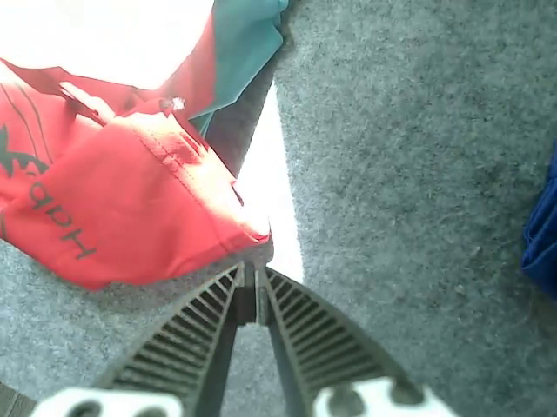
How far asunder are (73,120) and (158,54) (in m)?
0.060

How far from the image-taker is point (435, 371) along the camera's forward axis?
0.262m

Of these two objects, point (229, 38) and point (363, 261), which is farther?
point (363, 261)

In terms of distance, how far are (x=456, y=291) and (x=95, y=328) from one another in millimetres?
247

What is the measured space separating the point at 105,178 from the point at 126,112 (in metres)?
0.035

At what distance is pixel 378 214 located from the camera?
257 mm

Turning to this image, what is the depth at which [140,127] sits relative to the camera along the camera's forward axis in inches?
7.21

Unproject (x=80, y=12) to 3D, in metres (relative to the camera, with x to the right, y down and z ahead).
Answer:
(-0.087, -0.088, 0.175)

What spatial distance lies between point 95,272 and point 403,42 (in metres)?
0.234

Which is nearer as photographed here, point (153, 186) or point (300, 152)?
point (153, 186)

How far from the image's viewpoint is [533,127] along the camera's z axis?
247 millimetres

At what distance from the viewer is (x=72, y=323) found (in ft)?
0.910

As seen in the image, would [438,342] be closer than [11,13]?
No

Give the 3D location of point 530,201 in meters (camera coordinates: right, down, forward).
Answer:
(0.161, -0.005, 0.250)

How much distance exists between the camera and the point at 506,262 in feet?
0.833

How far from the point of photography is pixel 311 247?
26.1cm

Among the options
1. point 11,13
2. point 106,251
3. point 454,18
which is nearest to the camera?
point 11,13

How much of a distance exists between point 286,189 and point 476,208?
0.401ft

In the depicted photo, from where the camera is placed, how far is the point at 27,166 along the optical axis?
229 millimetres

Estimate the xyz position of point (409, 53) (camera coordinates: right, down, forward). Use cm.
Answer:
(8.3, -9.8, 24.8)

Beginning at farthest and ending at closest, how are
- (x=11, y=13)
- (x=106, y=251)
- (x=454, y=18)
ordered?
(x=454, y=18) → (x=106, y=251) → (x=11, y=13)

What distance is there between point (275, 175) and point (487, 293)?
158 mm

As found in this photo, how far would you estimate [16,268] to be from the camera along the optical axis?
10.89 inches
